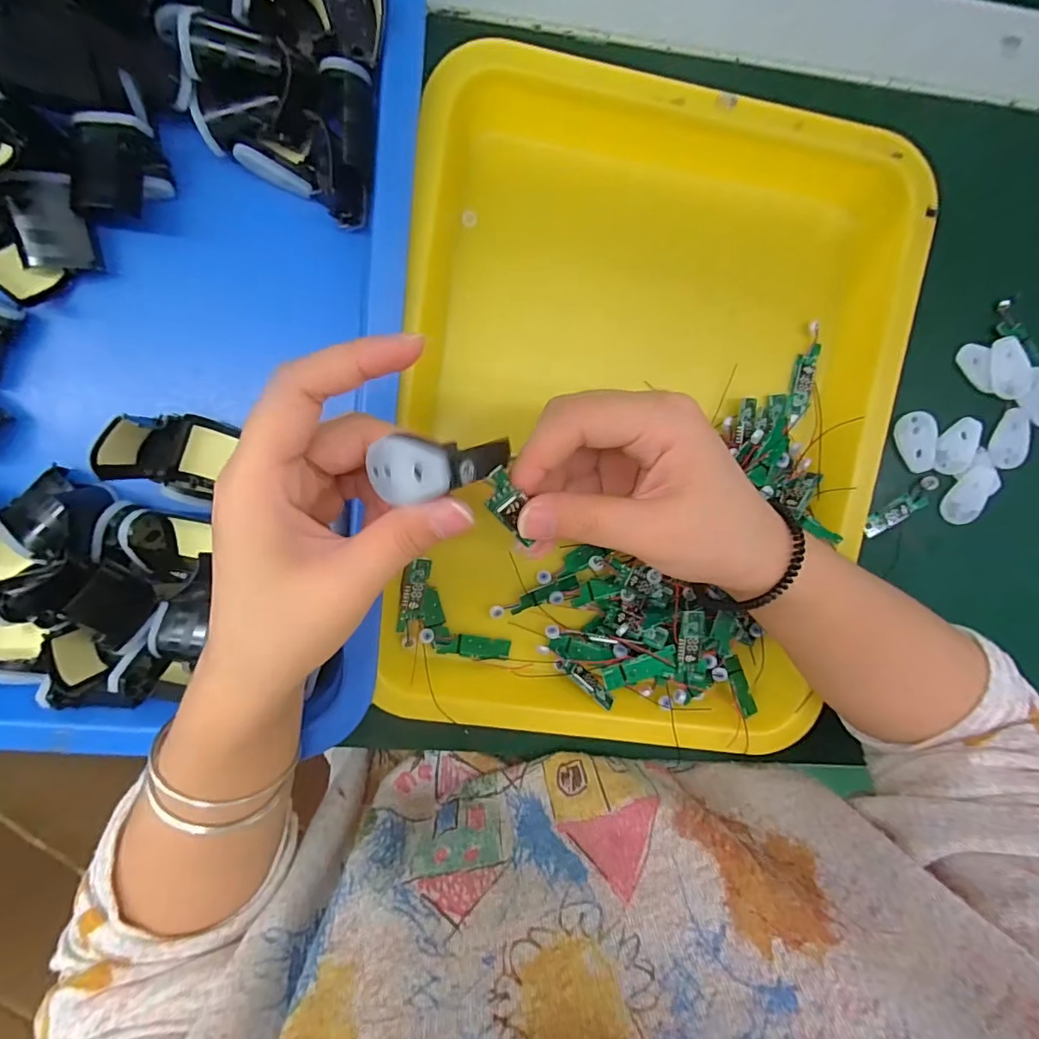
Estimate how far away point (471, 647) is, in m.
0.285
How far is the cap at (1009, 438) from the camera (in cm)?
30.4
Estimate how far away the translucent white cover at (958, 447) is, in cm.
30.2
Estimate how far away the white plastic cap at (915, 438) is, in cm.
30.4
